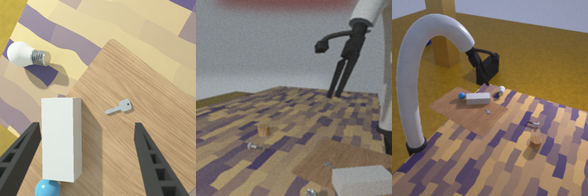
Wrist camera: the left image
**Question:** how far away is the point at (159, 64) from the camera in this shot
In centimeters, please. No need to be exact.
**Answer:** 32cm

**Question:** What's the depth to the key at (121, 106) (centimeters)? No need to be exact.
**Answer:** 33cm

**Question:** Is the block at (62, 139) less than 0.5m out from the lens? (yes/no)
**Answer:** yes

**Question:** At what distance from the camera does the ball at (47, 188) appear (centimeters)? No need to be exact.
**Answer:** 33cm

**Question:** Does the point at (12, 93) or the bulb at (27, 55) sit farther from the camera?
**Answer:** the point at (12, 93)

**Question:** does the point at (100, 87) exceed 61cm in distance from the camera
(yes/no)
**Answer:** no

